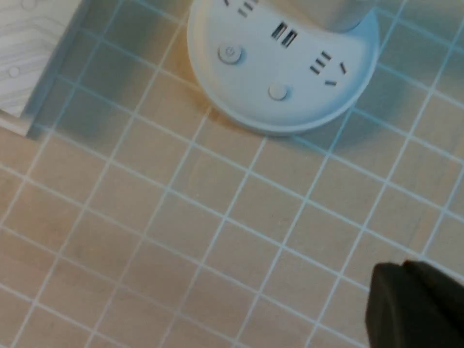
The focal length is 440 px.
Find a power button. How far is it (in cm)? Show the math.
Position in the image: (229, 51)
Endpoints: (218, 51), (241, 56)
Size in pixels = sqrt((241 - 218)**2 + (56 - 51)**2) = 24 px
Actual size ~ 1.6 cm
Depth = focal length * actual size / size in pixels = 440 * 1.6 / 24 = 29.3 cm
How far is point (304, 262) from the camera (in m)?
0.328
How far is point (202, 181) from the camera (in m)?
0.328
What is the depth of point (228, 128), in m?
0.329
